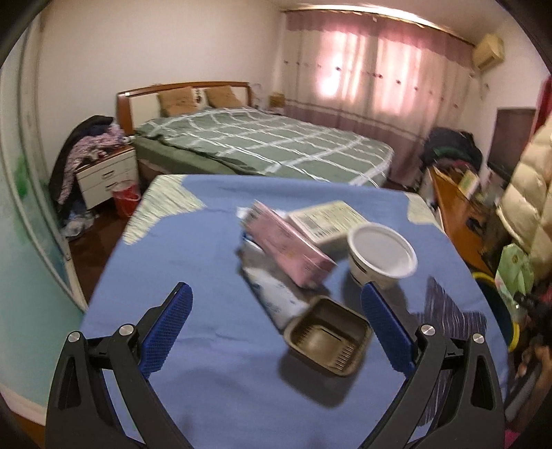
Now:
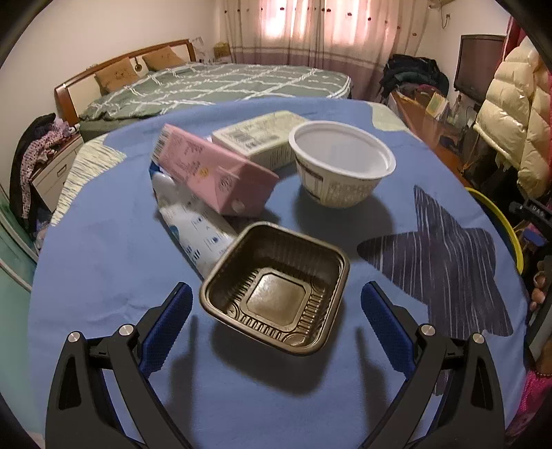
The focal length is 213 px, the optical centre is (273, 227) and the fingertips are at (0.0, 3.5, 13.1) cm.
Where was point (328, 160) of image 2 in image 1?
[372, 260]
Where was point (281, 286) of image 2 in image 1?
[327, 338]
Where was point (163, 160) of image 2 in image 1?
[254, 231]
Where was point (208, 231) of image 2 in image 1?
[287, 295]
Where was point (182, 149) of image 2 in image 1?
[274, 230]
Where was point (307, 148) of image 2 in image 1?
[359, 248]
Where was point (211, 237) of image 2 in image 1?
[289, 300]
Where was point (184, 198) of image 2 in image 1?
[268, 265]
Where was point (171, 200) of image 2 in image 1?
[256, 264]
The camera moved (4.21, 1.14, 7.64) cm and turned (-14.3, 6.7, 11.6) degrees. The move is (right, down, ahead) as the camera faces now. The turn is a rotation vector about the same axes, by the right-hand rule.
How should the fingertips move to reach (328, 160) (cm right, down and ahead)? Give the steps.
Same point in image 1: (372, 260)
Lens distortion: too large to triangulate
Depth: about 19.8 cm
Right of the camera: about 5.4 cm
Down from the camera: about -6.6 cm
Offset = (right, down, depth) - fingertips = (5.4, -6.6, 19.8) - (0.0, 3.5, 13.1) = (5.4, -10.1, 6.7) cm
Between the fingers? no
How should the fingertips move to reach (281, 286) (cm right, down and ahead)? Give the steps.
Same point in image 1: (327, 338)
Lens distortion: too large to triangulate
Depth: about 13.2 cm
Right of the camera = (x - centre x) * depth / focal length = (281 - 273) * 13.2 / 213 = 0.5 cm
Down from the camera = (y - centre y) * depth / focal length = (286 - 227) * 13.2 / 213 = 3.7 cm
Offset = (right, down, depth) - fingertips = (0.5, 3.7, 13.2) - (0.0, 3.5, 13.1) = (0.5, 0.2, 0.1) cm
Between the fingers? yes
